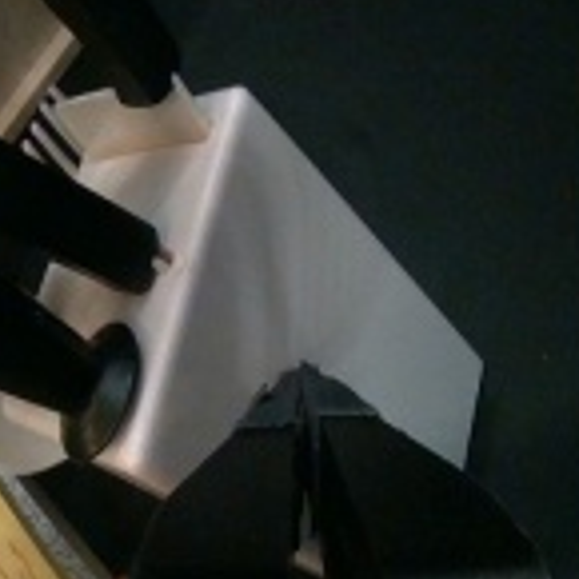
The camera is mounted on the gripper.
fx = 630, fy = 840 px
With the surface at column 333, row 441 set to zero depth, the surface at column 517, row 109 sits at 18.1cm.
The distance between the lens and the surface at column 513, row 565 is 7.4cm.
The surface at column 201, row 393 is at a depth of 12.1cm.
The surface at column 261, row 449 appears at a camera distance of 10.3cm.
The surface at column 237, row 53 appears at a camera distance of 31.4cm.
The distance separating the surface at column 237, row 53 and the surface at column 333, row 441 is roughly 23.6cm.
